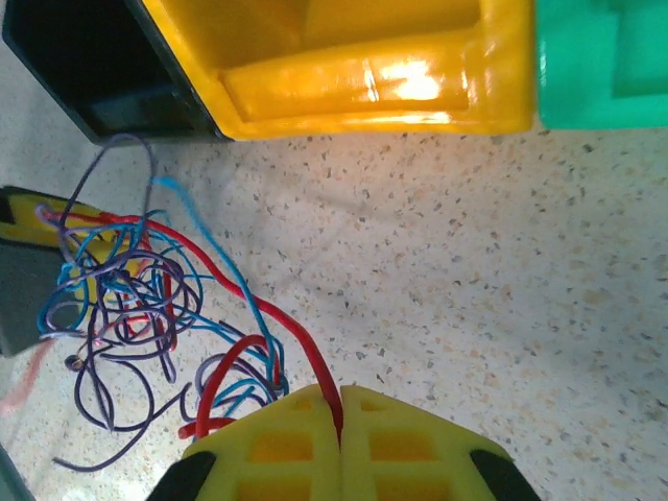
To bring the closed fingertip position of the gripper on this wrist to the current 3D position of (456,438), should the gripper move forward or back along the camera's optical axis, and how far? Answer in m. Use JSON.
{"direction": "back", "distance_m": 0.027}

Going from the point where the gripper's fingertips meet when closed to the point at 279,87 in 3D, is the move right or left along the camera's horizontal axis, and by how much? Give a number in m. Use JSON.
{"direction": "left", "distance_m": 0.021}

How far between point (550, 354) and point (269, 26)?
169 millimetres

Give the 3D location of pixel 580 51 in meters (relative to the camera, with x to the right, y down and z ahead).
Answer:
(0.053, -0.044, 0.087)

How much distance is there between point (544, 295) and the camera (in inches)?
5.03

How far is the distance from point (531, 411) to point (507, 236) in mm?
56

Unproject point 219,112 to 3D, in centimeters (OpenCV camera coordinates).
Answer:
(-4.6, -5.6, 16.0)

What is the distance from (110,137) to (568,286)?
9.23 inches

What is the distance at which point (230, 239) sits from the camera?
21.3 centimetres

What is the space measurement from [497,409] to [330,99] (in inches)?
4.58

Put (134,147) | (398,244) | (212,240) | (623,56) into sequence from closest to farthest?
(623,56) < (398,244) < (212,240) < (134,147)

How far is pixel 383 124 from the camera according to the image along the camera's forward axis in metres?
0.131

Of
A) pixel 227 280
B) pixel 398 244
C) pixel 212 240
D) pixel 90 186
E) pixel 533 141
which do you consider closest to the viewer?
pixel 533 141

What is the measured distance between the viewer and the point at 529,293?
0.130 m

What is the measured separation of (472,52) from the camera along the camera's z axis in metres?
0.101

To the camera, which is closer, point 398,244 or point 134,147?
point 398,244

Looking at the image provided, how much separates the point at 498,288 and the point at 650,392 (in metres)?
0.049

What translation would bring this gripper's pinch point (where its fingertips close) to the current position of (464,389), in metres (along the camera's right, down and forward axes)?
(0.043, 0.012, 0.047)

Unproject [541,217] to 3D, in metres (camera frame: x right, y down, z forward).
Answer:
(0.066, -0.012, 0.130)

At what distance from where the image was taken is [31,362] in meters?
0.343

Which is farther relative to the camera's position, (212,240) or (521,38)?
(212,240)

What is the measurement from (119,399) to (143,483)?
0.178 ft

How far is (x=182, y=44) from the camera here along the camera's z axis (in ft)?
0.472

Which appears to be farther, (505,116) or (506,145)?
(506,145)

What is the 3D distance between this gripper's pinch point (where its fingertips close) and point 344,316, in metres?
0.077

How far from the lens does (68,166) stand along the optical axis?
0.329 meters

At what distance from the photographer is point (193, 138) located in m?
0.189
